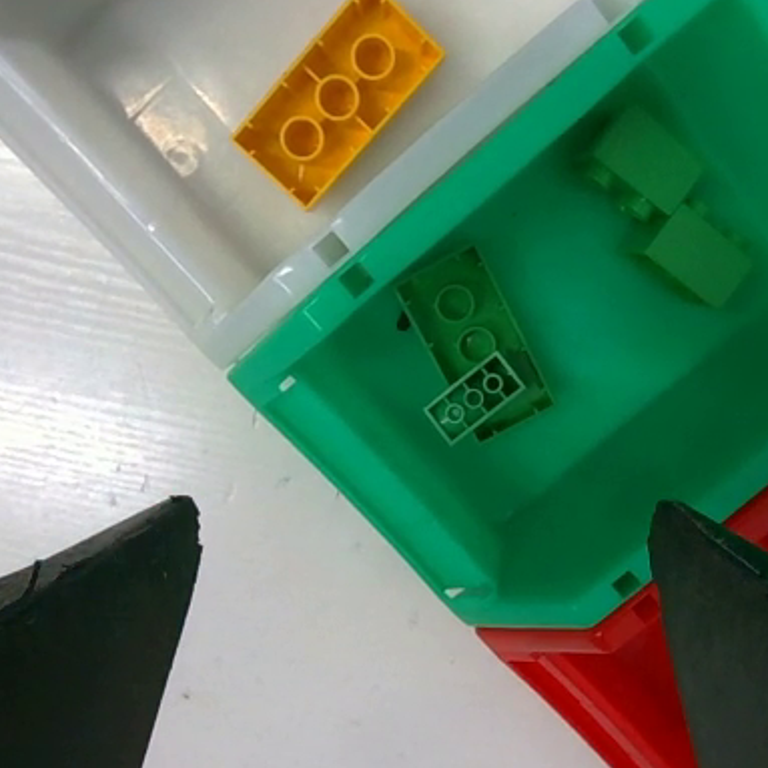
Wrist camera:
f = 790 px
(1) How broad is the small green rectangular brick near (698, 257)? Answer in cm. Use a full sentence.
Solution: The true width of the small green rectangular brick near (698, 257) is 2.0 centimeters.
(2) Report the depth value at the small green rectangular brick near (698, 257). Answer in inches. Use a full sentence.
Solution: The range from the camera to the small green rectangular brick near (698, 257) is 9.7 inches.
